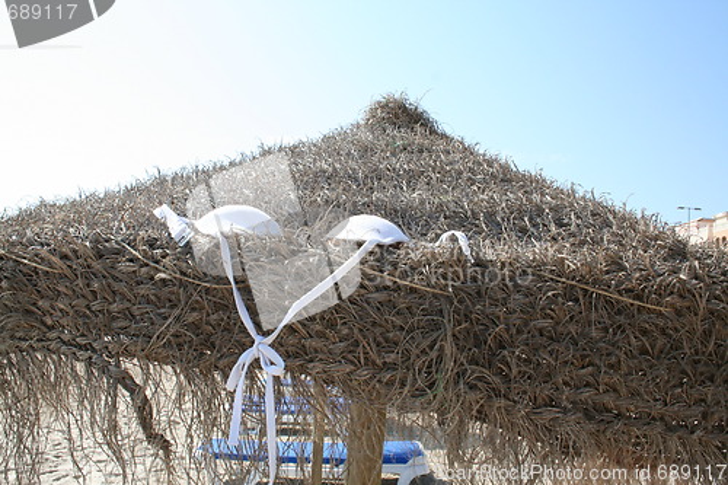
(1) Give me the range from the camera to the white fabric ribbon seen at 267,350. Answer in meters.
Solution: Approx. 1.45 metres
